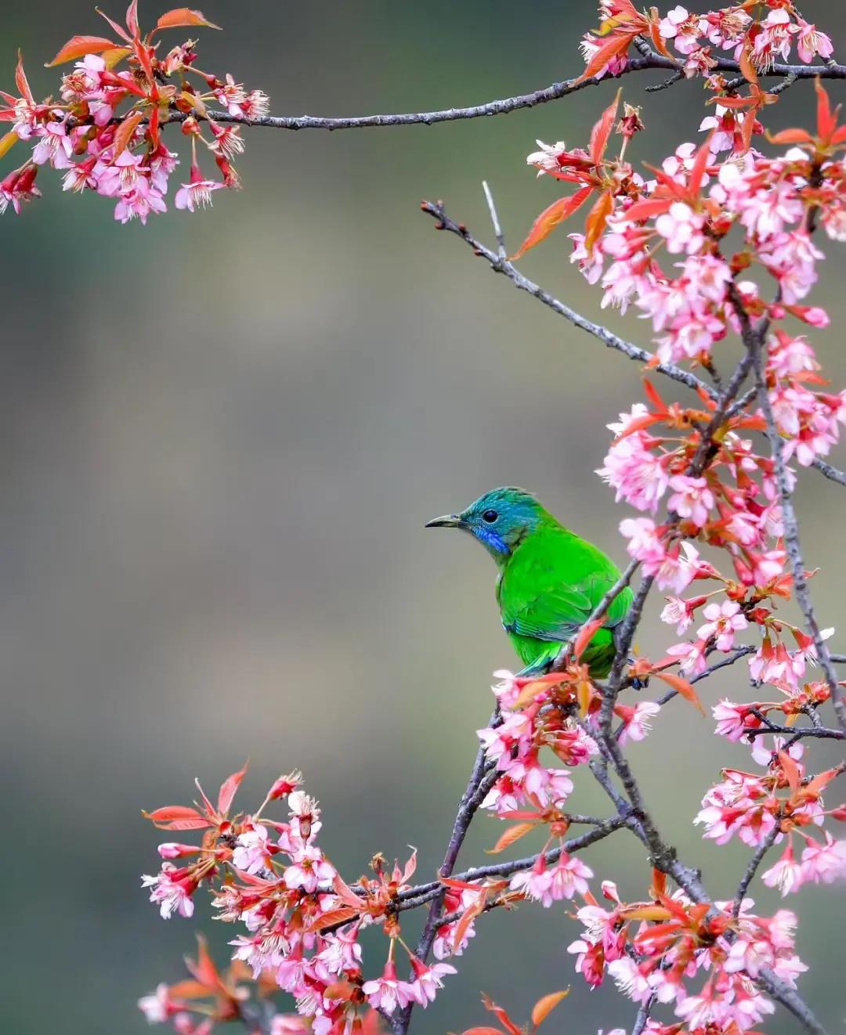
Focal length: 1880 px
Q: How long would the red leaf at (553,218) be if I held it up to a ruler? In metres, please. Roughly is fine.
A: Approximately 0.05 m.
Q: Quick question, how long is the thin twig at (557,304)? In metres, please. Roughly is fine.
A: Approximately 0.18 m.
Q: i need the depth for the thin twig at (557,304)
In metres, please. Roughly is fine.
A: Approximately 1.02 m.
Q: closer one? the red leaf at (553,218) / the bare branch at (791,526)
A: The bare branch.
